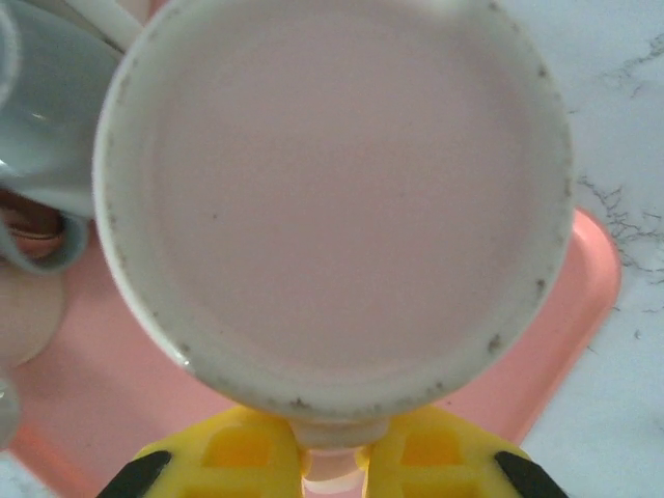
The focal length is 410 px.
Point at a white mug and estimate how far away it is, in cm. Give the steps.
Pixel: (333, 181)
Edge pixels: (99, 224), (571, 224)
Apparent size = 571 − 99 = 472 px
Actual size ≈ 7.1 cm
Distance = focal length × actual size / apparent size = 410 × 7.1 / 472 = 6.2 cm
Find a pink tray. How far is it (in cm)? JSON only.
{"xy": [102, 393], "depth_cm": 22.4}
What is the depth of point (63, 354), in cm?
22.9
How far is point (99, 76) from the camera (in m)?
0.154
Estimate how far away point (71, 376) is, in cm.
22.7
